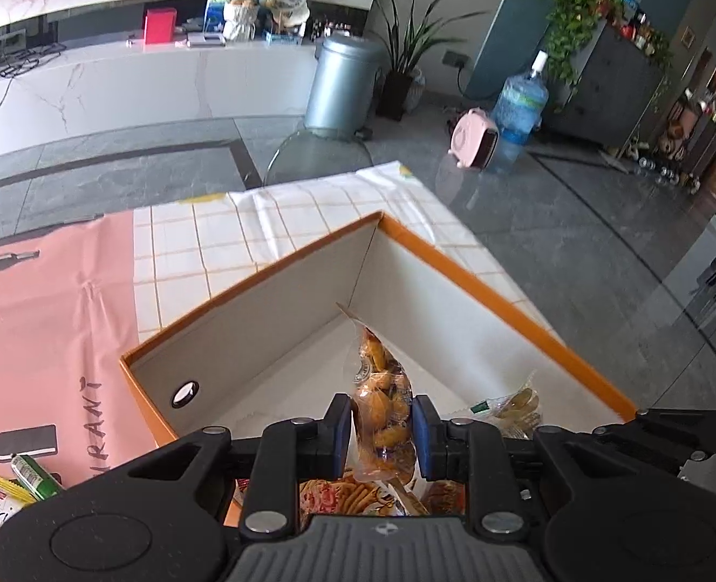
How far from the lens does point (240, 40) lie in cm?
133.4

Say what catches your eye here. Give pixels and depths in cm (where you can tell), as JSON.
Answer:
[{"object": "pink mat", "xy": [34, 326]}, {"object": "small green packet", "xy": [34, 475]}, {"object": "orange-rimmed white box", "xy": [443, 317], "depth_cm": 31.2}, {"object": "checked tablecloth", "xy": [277, 224], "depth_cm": 42.8}]

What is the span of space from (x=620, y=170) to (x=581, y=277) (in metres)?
2.030

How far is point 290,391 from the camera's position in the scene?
0.302 m

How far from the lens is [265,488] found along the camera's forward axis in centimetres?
7.1

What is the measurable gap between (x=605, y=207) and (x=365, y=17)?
63.07 inches

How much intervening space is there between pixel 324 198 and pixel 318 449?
1.372 feet

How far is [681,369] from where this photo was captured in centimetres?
112.3

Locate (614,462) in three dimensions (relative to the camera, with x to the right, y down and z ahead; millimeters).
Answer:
(57, 38, 71)

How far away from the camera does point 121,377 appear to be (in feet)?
0.875

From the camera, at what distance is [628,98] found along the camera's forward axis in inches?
89.26

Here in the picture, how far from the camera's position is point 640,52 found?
1.928 meters

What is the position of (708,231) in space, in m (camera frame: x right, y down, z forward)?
(3.168, -0.599, 2.603)

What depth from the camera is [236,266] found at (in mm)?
372

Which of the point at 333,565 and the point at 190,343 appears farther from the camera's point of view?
the point at 190,343

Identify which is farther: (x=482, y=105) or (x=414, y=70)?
(x=482, y=105)

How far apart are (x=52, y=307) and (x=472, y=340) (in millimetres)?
365

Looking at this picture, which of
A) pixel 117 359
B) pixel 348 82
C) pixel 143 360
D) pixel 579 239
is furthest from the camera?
pixel 579 239
